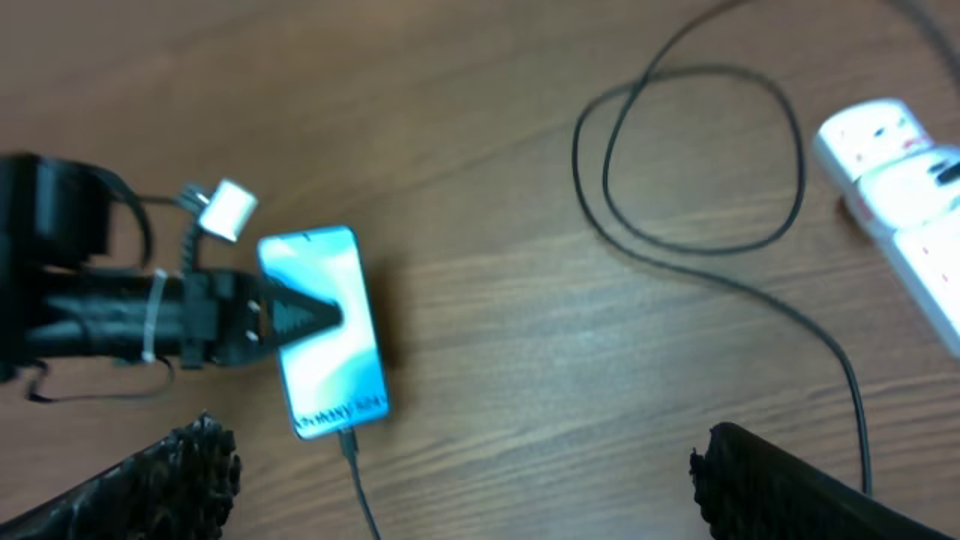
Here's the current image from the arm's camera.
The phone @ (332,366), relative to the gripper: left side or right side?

left

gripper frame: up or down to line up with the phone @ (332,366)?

down

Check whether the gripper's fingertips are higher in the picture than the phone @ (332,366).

no

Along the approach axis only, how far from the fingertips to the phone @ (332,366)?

about 23.8 centimeters

